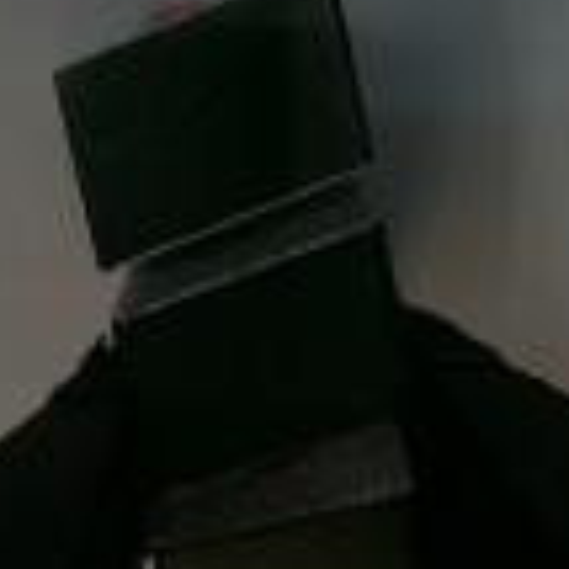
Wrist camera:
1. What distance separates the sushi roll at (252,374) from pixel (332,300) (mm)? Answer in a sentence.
The straight-line distance between the sushi roll at (252,374) and pixel (332,300) is 11 mm.
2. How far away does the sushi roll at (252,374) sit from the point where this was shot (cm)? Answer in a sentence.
In camera coordinates, the sushi roll at (252,374) has a depth of 9.5 cm.
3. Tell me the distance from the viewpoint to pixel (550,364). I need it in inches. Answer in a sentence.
Along the camera's viewing axis, pixel (550,364) is 6.9 in out.
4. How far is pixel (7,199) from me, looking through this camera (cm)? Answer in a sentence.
The distance from the camera to pixel (7,199) is 17.6 cm.
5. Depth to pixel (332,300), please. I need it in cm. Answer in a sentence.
Seen from the camera, pixel (332,300) lies at a depth of 9.4 cm.
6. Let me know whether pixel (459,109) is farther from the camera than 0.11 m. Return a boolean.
true
